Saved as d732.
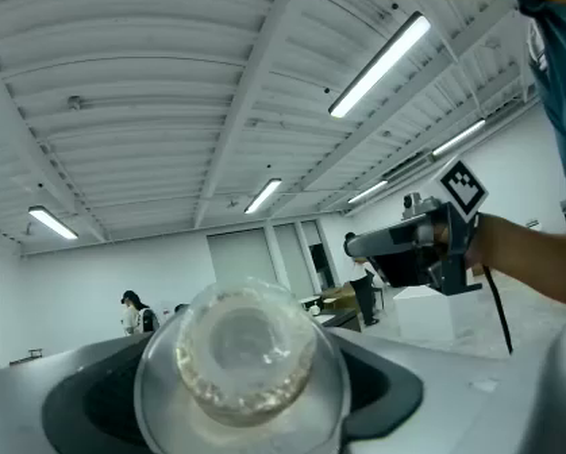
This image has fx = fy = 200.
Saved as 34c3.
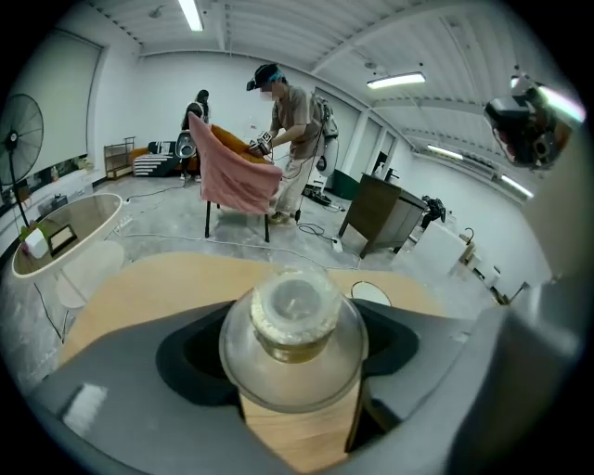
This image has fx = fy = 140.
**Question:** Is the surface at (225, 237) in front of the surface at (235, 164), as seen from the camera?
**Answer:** no

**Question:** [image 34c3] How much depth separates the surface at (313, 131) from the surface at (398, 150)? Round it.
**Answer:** ~316 cm

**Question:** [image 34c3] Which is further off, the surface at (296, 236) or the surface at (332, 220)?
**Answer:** the surface at (332, 220)

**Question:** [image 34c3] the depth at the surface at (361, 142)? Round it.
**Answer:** ~378 cm

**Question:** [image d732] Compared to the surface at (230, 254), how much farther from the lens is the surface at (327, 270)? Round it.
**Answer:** ~135 cm

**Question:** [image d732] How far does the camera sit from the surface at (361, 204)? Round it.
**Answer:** ~664 cm

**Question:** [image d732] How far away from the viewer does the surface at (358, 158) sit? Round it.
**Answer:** ~407 cm

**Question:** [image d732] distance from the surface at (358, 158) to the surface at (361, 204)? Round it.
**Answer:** ~284 cm

